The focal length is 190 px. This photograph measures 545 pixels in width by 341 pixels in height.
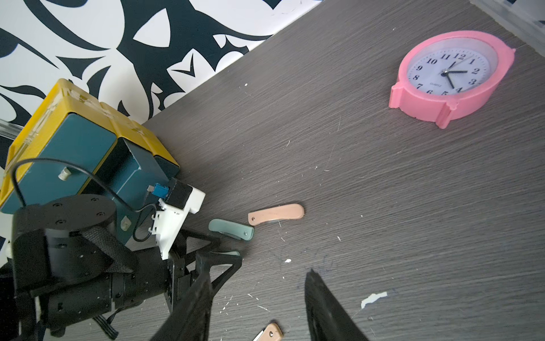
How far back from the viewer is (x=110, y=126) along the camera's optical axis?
351mm

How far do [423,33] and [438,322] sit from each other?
37.7cm

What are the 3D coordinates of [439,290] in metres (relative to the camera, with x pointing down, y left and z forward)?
(0.120, -0.190, 0.205)

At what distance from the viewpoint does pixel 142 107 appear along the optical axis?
25.74 inches

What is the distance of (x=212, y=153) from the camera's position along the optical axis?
0.450m

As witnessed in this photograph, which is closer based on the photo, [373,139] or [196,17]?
[373,139]

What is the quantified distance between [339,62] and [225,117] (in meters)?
0.272

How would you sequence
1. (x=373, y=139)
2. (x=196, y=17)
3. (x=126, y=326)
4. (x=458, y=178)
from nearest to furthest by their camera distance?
(x=458, y=178) → (x=373, y=139) → (x=126, y=326) → (x=196, y=17)

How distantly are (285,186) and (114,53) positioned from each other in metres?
0.569

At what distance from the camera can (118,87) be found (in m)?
0.585

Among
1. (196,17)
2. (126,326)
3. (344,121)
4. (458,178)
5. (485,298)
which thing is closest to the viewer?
(485,298)

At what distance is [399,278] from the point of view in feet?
0.734

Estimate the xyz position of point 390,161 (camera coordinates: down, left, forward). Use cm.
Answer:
(-1.3, -17.8, 26.7)

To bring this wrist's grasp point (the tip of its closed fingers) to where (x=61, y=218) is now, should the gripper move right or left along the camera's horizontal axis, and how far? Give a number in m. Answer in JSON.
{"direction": "left", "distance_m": 0.180}

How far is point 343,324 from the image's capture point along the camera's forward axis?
0.058m

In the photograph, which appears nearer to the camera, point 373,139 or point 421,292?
point 421,292

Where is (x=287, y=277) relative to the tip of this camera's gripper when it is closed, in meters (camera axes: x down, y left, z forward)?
(0.095, -0.035, 0.188)

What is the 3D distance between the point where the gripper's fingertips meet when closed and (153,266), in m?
0.196

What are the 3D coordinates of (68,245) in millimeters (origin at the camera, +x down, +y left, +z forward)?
(58, 165, 161)

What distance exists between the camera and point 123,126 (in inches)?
16.39

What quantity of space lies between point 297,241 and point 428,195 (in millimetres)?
179

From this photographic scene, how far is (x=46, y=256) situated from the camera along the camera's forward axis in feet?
0.523

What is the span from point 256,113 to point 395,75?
0.848 feet

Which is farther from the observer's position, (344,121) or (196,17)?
(196,17)

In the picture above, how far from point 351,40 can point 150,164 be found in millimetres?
444

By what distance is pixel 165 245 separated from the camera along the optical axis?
0.774 ft

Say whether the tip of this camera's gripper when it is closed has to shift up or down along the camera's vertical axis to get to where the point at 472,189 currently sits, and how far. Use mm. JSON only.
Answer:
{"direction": "up", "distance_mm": 31}
